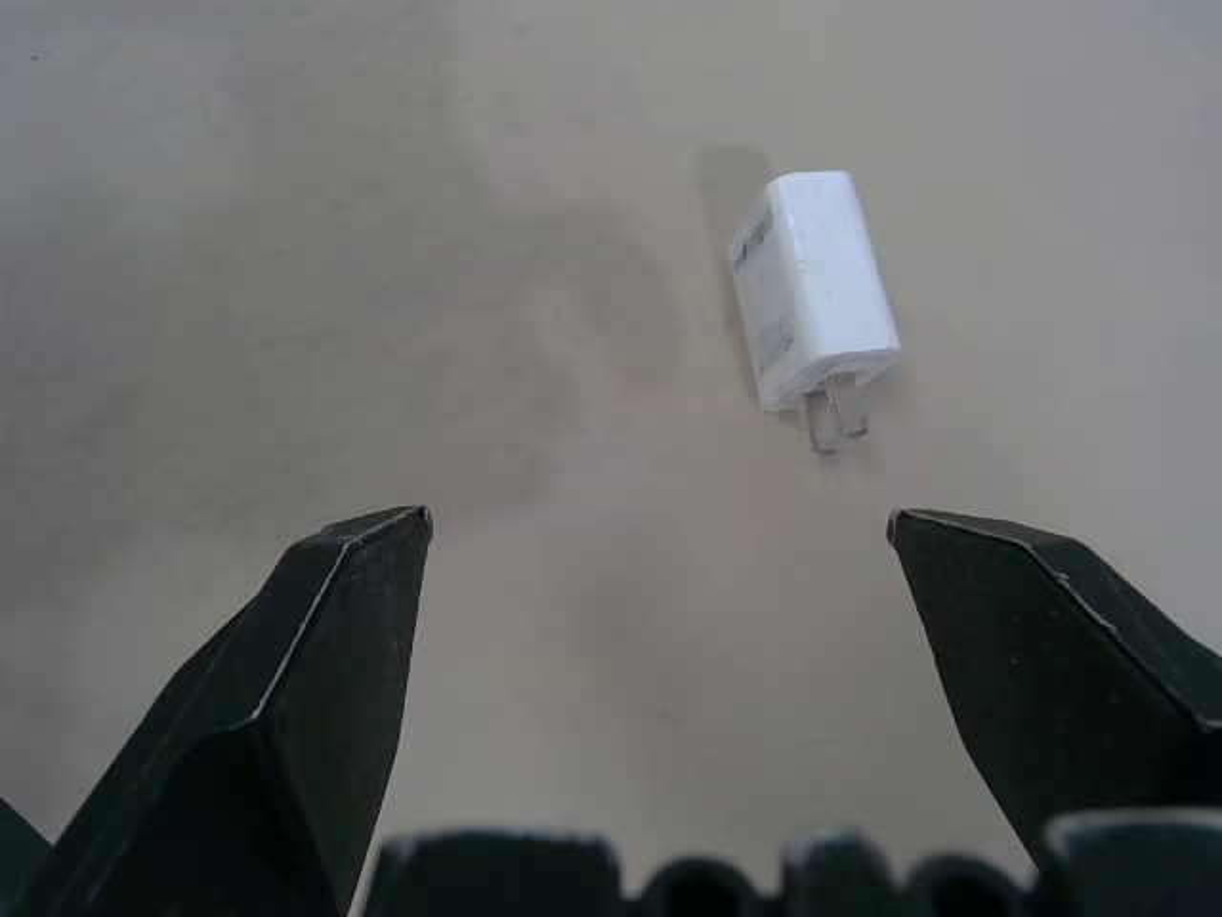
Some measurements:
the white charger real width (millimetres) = 35
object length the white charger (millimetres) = 65
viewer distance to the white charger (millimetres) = 164
